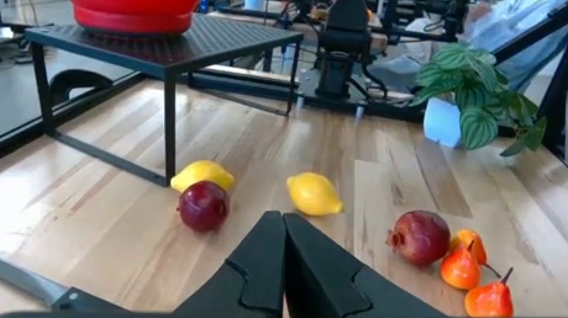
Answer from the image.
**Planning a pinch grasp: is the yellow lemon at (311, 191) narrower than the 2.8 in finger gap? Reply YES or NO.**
YES.

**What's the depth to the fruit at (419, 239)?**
14.0 in.

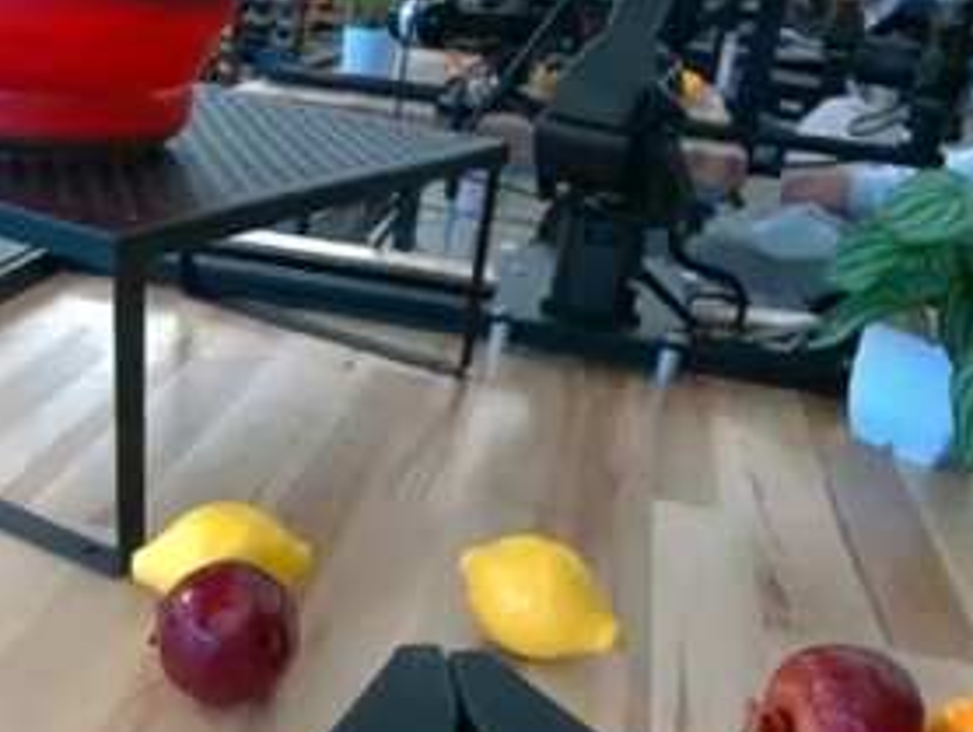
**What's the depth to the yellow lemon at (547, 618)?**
16.2 in.

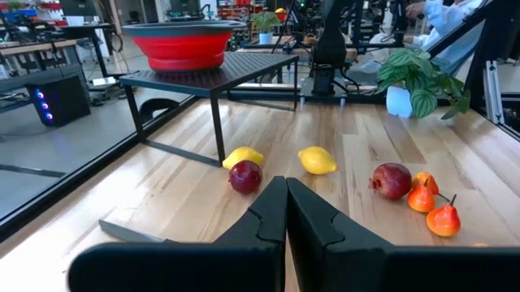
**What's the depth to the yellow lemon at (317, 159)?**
16.1 in.

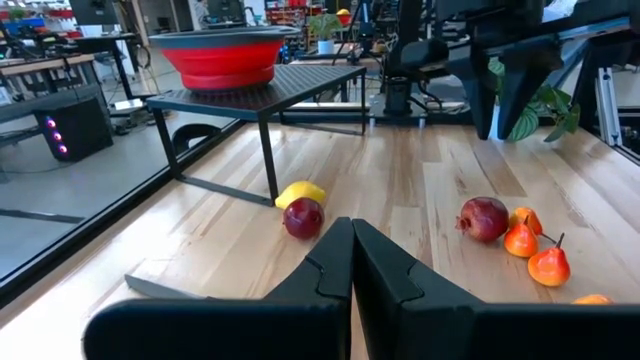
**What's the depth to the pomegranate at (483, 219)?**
13.5 in.

